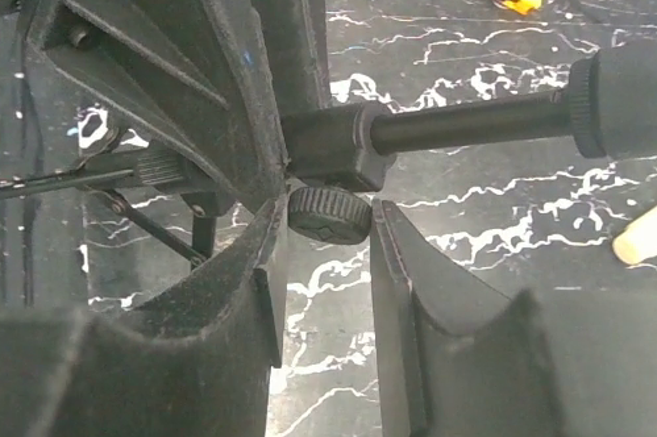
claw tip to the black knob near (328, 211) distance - 1.2 centimeters
